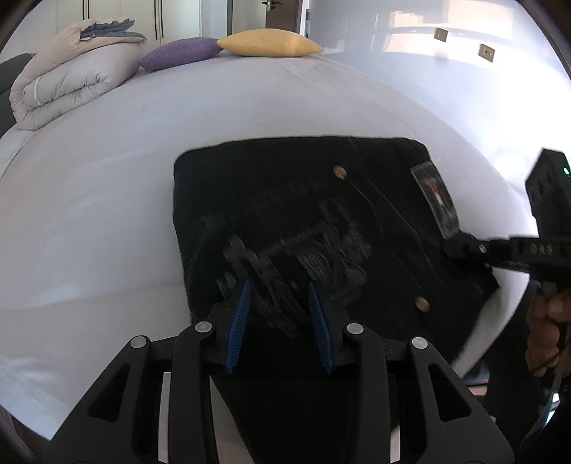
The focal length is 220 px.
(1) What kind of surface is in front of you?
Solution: A white bed
(2) Give an estimate of the distance between the yellow pillow located at (267,43) and pixel (176,287). Measure in centimeters. Round it. Digits only.
Solution: 97
(3) What depth does the camera see the yellow pillow located at (267,43) at in centimeters? Round it. Digits only.
Solution: 67
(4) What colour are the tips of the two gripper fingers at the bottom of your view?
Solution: Dark blue
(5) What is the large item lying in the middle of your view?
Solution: A piece of dark clothing or fabric
